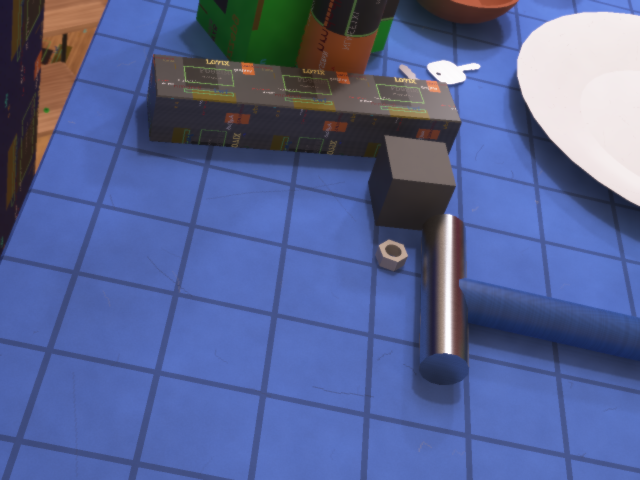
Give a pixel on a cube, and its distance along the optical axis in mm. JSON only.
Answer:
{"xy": [410, 182], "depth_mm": 629}

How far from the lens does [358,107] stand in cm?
67.2

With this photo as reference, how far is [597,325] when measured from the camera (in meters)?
0.601

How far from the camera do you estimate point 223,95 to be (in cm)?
64.9

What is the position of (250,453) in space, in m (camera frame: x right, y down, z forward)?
(-0.034, 0.104, 0.515)

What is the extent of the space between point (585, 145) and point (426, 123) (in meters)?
0.136

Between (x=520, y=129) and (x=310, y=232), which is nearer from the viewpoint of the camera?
(x=310, y=232)

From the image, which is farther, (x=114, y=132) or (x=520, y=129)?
(x=520, y=129)

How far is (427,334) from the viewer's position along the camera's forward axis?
57.0 centimetres

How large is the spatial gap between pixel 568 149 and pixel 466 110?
0.269ft

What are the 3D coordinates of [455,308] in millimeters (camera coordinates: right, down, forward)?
(75, 38, 580)

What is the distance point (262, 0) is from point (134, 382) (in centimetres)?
28.4

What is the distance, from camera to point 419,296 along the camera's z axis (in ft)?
2.027

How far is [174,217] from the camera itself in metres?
0.617

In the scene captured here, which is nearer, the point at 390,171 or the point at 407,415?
the point at 407,415

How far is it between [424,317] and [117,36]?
307mm

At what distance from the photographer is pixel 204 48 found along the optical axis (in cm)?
74.2

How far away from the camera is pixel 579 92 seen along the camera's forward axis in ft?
2.645

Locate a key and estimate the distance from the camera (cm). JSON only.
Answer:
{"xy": [449, 72], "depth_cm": 78.7}
